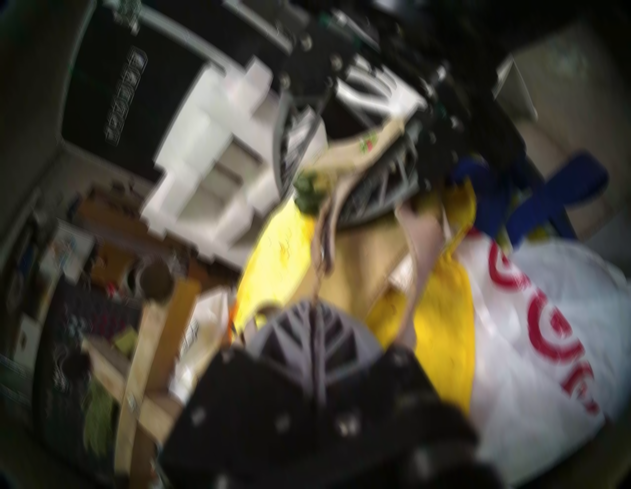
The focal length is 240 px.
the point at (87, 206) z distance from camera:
2009 mm.
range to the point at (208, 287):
1784 mm.
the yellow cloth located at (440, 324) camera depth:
146 mm.
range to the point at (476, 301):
144 mm.
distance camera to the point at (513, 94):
828 mm.
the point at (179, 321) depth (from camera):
284 mm.
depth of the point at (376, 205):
138 mm.
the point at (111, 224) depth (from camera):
2086 mm.
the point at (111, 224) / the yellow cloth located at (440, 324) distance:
2841 mm.
